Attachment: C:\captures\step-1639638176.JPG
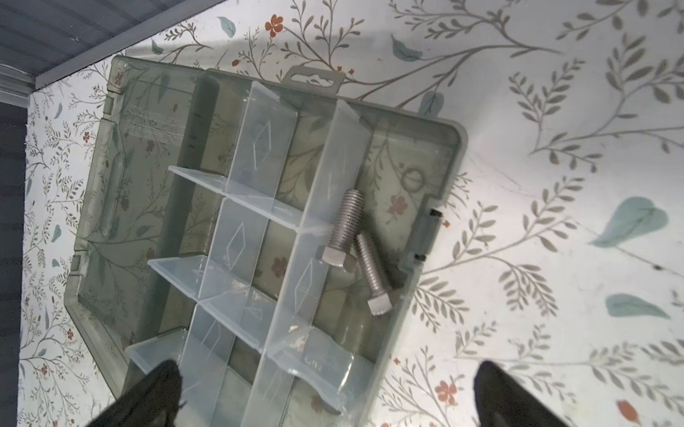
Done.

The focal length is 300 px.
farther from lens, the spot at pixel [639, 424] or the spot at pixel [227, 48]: spot at pixel [227, 48]
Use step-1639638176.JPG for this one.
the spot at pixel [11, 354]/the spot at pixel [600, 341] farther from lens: spot at pixel [11, 354]
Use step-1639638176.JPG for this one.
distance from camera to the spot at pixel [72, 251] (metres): 0.385
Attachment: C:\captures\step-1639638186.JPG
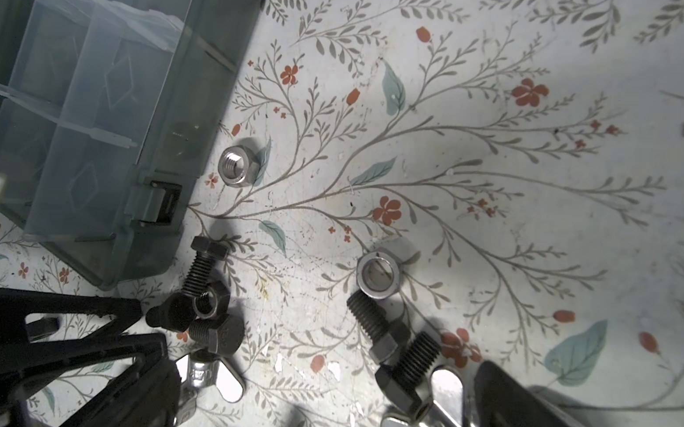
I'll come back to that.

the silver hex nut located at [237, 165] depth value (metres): 0.200
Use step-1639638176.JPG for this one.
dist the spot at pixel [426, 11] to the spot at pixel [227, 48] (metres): 0.182
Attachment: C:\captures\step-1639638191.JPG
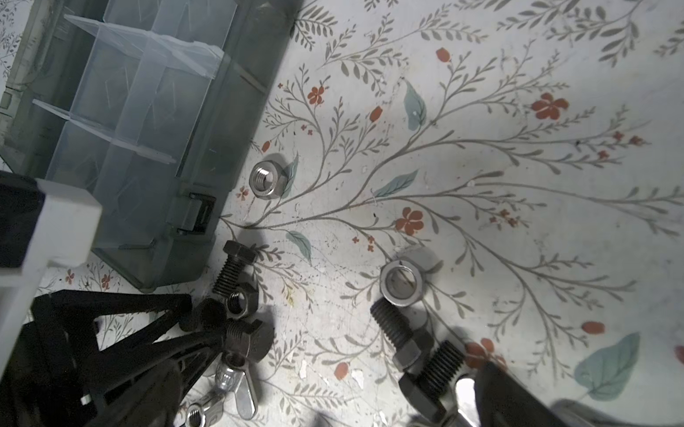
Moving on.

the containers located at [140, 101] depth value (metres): 0.199
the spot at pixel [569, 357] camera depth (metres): 0.145
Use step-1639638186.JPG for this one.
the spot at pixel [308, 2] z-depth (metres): 0.193
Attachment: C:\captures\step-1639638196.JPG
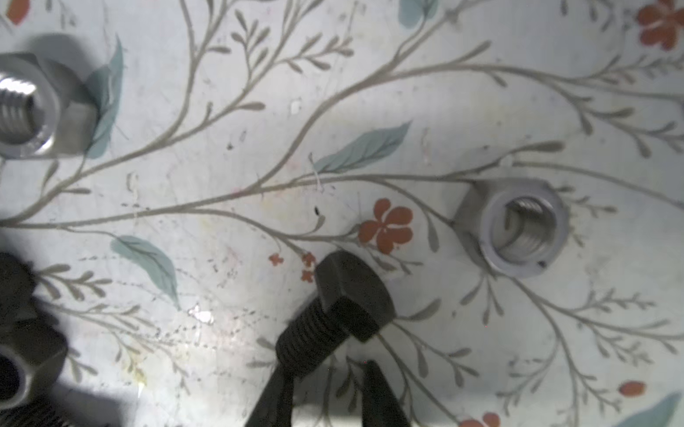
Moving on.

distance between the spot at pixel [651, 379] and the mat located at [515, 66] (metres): 0.103
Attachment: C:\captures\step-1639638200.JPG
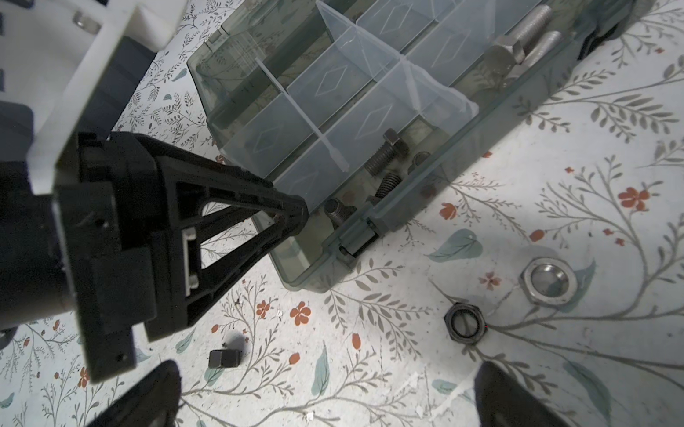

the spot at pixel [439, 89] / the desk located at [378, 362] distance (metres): 0.166
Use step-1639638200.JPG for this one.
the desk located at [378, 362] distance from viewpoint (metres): 0.194
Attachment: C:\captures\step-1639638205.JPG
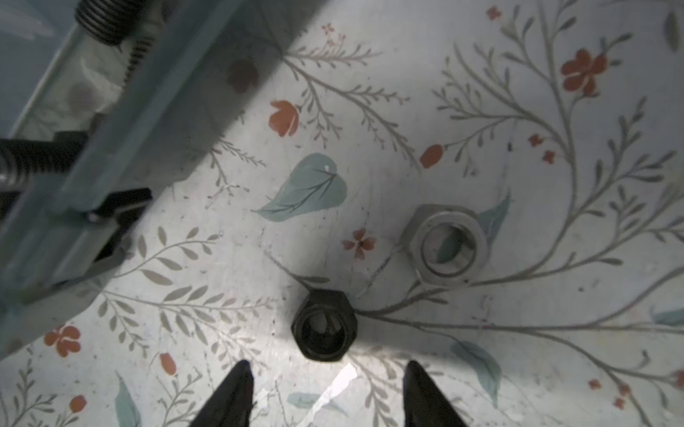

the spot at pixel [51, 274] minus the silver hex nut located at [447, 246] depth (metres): -0.034
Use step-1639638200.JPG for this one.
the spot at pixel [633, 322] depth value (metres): 0.156
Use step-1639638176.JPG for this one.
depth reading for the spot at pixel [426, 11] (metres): 0.200
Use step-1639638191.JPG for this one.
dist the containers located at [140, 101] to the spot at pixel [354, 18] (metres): 0.159
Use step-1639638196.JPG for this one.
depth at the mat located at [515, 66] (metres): 0.084
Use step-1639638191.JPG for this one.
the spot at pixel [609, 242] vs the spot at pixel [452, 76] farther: spot at pixel [452, 76]
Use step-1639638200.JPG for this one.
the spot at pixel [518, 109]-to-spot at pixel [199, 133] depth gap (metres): 0.171
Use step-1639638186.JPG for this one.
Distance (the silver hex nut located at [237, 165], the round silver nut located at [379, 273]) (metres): 0.116
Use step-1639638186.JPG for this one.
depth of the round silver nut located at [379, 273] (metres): 0.169
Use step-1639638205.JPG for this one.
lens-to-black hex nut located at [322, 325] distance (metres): 0.113
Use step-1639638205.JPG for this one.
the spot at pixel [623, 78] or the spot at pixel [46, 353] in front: spot at pixel [623, 78]
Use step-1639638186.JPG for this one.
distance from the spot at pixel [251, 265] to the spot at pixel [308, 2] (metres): 0.168
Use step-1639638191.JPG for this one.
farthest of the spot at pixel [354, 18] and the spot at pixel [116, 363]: spot at pixel [354, 18]
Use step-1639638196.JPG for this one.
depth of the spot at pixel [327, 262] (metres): 0.086
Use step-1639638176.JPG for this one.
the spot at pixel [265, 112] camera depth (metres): 0.202
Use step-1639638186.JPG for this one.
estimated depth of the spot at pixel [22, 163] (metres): 0.207
